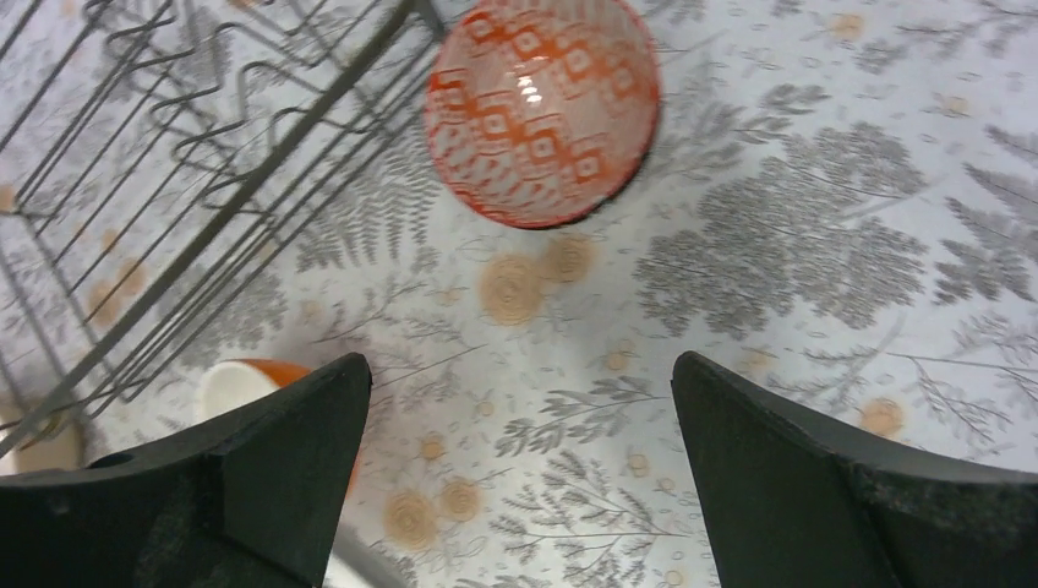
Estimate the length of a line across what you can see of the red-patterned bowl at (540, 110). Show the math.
Real span: about 11.9 cm
Edge pixels: (424, 114), (660, 114)
Span in pixels = 660 - 424 = 236 px
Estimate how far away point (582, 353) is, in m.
0.320
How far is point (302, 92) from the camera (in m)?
0.380
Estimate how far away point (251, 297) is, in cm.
39.7
